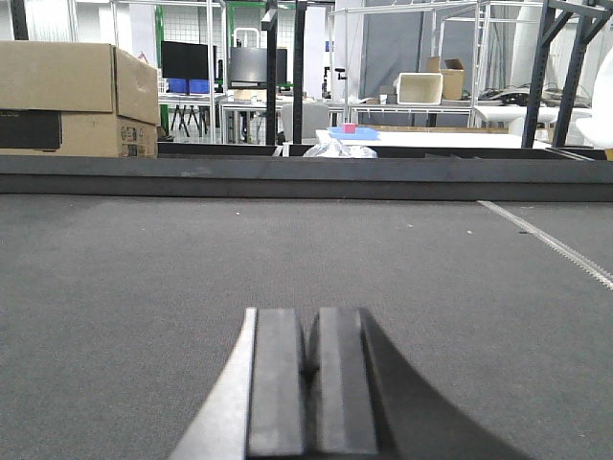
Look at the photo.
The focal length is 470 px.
**which one is more distant the point at x=410, y=203 or the point at x=443, y=305
Reply in plain English.**
The point at x=410, y=203 is further away.

**Depth to the point at x=107, y=149, please. Reply in plain English.**
About 941 millimeters.

**I need to know: is the point at x=40, y=417 over 600 millimeters from the camera?**
No.

**The point at x=238, y=410 vs the point at x=573, y=283: is the first one farther from the camera?**
No.

